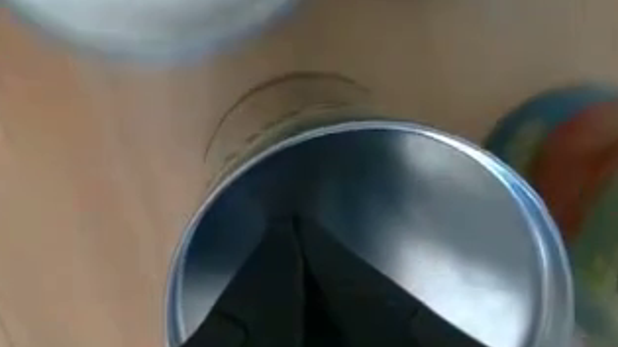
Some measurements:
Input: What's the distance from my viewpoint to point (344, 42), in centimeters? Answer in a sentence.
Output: The camera is separated from point (344, 42) by 19.5 cm.
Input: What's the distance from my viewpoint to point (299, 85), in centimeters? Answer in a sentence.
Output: The camera is separated from point (299, 85) by 19.6 cm.
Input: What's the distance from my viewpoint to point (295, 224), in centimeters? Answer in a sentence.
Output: The camera is separated from point (295, 224) by 10.7 cm.
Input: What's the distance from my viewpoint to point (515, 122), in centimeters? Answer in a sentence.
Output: The camera is separated from point (515, 122) by 19.8 cm.
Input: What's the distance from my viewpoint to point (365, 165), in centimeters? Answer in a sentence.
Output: The camera is separated from point (365, 165) by 12.1 cm.
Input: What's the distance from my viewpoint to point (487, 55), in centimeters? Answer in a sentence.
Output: The camera is separated from point (487, 55) by 19.9 cm.
